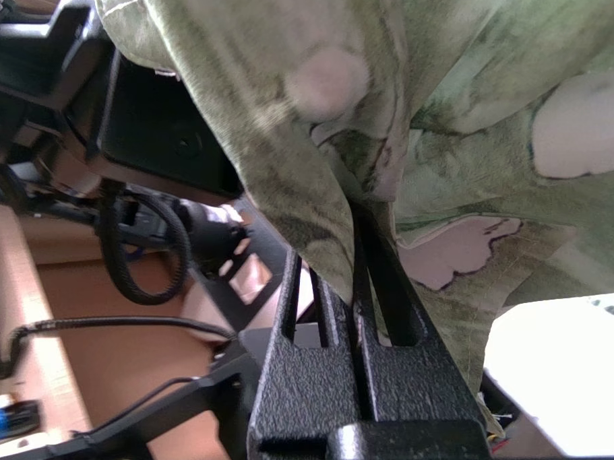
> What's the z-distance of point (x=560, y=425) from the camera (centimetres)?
It's about 41.0cm away.
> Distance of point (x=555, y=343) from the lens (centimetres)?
It's roughly 40.8cm from the lens.
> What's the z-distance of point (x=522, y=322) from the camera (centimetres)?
Close to 42.8cm.
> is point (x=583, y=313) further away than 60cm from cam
nope
